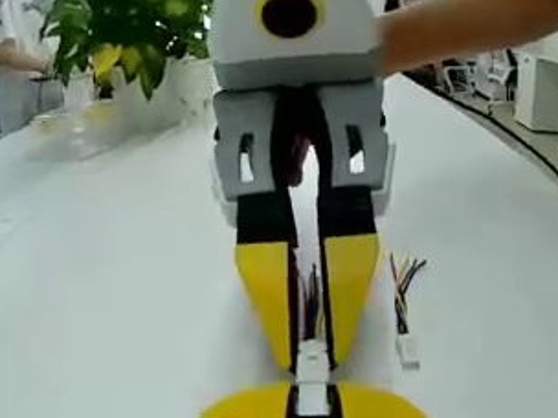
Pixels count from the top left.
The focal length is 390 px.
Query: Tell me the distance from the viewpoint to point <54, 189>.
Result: 45.7 cm.
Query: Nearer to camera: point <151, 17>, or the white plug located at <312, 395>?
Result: The white plug located at <312, 395>.
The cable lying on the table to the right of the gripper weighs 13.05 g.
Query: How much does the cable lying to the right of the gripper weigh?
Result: 13.05 g
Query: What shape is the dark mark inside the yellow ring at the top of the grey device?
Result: Round, like an oval
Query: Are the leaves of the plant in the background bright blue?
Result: No, they're green and yellow.
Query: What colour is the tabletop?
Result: The tabletop is white.
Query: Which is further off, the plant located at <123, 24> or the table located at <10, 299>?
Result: The plant.
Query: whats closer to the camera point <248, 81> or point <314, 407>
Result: Point <314, 407>.
